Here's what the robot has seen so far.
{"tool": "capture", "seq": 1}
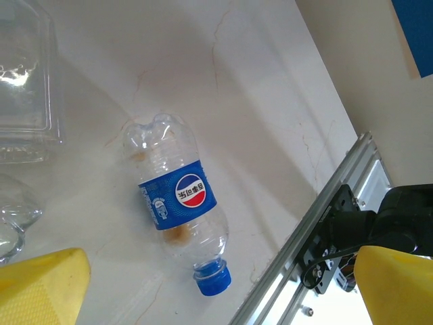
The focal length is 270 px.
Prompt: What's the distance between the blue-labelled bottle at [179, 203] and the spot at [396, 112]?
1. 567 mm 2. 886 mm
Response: 1

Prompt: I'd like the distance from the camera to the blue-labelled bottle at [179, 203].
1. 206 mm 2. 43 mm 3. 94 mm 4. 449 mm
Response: 1

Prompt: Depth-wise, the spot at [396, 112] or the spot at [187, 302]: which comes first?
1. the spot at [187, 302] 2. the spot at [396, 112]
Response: 1

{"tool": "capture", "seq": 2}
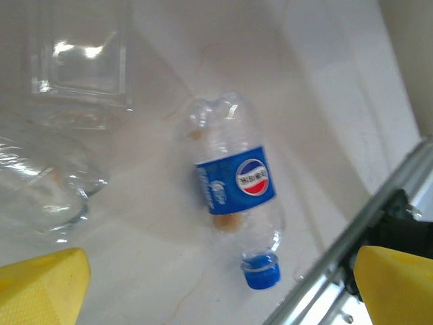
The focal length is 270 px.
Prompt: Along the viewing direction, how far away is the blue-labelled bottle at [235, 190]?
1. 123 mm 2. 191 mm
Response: 2

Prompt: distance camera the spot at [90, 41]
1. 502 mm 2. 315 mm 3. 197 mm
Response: 3

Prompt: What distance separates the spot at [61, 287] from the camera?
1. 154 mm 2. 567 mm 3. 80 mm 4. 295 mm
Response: 3

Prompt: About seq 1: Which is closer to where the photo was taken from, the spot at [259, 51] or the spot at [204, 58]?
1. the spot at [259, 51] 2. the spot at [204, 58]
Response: 2

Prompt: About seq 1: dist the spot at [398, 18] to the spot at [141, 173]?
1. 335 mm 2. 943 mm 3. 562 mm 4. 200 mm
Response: 3

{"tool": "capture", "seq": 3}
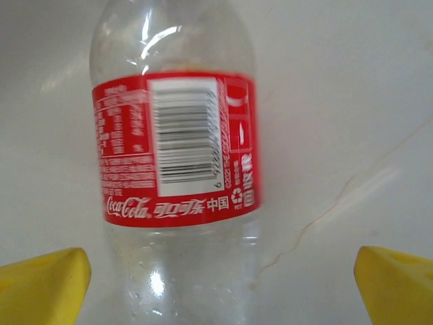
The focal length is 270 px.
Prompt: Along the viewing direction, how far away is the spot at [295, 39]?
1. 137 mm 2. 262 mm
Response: 1

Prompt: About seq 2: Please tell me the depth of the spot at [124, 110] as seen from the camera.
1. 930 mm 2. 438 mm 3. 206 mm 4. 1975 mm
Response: 3

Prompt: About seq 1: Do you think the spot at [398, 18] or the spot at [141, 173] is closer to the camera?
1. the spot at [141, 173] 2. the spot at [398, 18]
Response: 1

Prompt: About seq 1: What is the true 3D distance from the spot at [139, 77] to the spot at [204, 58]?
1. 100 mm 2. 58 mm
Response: 1

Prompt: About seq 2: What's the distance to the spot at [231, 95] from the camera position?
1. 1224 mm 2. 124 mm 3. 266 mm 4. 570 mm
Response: 3

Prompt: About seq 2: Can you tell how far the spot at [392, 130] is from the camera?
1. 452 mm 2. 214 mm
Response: 1

